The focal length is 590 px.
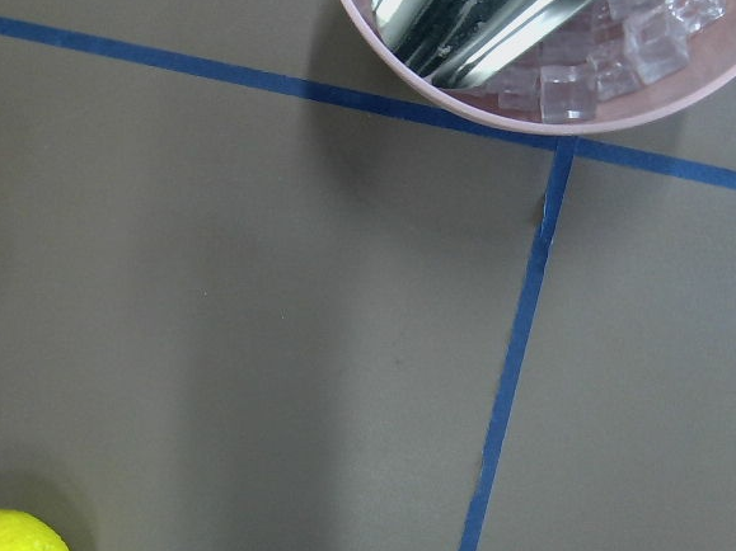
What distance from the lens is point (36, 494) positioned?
35.1cm

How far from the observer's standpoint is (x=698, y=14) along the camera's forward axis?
0.27m

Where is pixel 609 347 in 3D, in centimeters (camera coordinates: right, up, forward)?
(13.6, -4.1, 33.3)

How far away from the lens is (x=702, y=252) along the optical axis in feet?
1.08

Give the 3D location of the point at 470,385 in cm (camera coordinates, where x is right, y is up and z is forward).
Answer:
(5.9, -6.3, 33.7)

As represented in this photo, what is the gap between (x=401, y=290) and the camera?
335 millimetres

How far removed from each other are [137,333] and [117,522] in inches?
4.57

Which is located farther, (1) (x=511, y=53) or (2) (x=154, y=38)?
(2) (x=154, y=38)

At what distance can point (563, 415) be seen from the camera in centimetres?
33.7

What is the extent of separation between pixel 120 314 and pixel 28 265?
6.1cm

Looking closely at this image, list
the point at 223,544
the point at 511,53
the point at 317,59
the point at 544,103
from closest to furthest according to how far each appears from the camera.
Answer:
1. the point at 511,53
2. the point at 544,103
3. the point at 317,59
4. the point at 223,544

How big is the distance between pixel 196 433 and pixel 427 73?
0.24 m

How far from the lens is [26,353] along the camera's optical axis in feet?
1.13

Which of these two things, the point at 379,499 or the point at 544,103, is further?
the point at 379,499

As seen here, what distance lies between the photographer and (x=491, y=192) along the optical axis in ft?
1.08

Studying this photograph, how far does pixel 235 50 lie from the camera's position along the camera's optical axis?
1.079 ft

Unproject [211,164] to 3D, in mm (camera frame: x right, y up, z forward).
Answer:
(-89, 63, 334)

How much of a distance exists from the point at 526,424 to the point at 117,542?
25.4cm

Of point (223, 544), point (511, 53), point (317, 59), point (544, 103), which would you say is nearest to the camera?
point (511, 53)

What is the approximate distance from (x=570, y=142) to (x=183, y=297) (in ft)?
0.77

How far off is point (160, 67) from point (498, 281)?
0.23m

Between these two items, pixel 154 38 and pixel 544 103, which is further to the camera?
pixel 154 38

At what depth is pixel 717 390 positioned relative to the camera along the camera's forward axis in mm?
333
